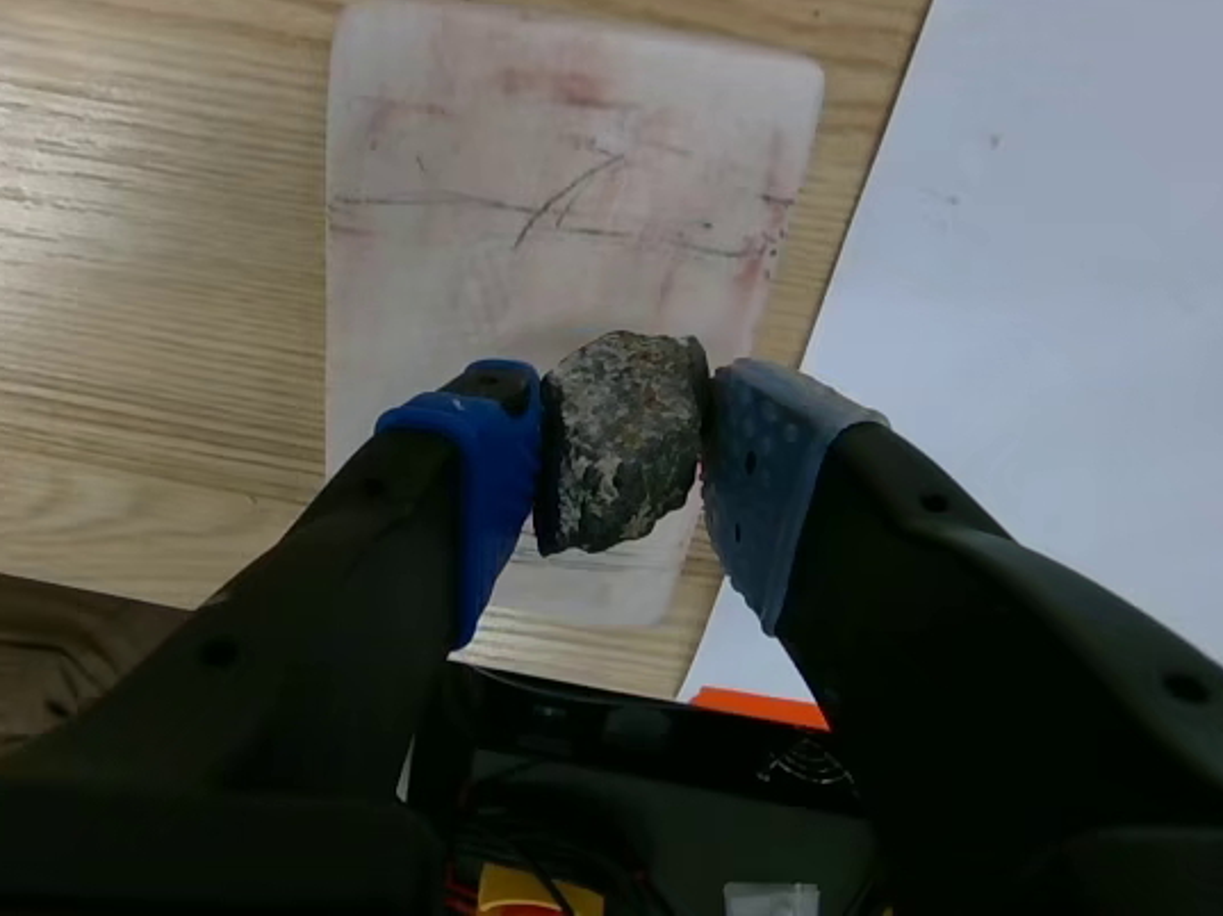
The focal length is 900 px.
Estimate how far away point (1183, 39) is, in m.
0.107
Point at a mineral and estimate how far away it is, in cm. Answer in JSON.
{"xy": [625, 436], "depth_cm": 12.4}
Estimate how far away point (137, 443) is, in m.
0.158
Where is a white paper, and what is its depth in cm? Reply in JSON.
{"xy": [1062, 167], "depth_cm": 11.6}
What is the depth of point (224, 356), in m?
0.146
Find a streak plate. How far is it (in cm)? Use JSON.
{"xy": [563, 185], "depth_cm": 11.2}
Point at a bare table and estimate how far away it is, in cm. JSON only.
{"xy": [37, 167], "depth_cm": 13.2}
